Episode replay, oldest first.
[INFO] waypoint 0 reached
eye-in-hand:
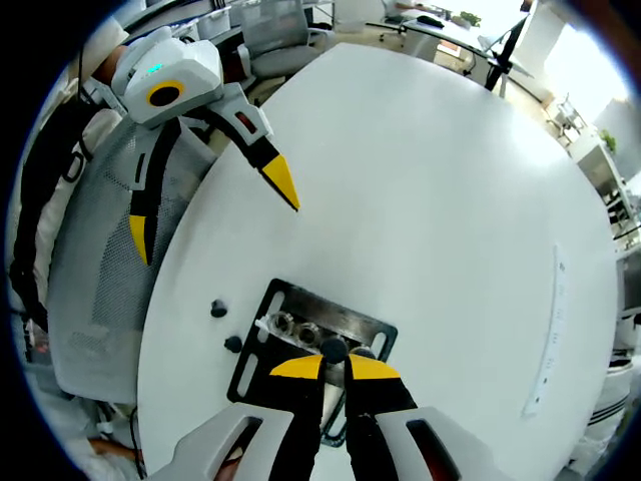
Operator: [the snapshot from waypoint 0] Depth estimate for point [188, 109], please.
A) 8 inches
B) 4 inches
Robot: B
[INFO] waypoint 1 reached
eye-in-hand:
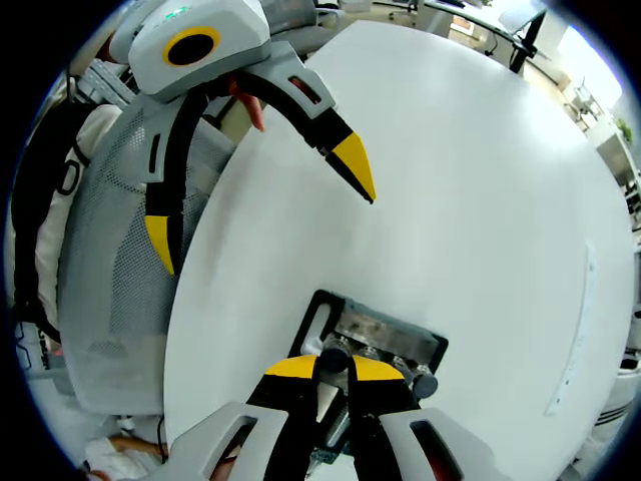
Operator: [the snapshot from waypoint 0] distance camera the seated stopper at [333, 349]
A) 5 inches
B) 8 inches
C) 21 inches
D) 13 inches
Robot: A
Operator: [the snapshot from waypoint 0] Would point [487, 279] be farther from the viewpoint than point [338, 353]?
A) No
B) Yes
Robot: B
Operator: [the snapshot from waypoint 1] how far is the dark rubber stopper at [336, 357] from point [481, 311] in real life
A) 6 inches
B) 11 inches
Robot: A
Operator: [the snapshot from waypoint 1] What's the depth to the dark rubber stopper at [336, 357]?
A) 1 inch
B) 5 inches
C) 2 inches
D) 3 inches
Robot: B
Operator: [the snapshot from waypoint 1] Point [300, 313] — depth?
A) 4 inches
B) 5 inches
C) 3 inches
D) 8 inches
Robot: D
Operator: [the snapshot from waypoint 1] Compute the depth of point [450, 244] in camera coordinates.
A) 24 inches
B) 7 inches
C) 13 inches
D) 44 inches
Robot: B
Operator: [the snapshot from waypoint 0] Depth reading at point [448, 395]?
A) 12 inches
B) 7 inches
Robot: B
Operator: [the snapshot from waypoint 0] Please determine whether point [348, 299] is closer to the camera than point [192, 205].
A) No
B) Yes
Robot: B
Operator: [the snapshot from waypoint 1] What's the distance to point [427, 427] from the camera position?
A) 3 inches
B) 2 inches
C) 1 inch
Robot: B
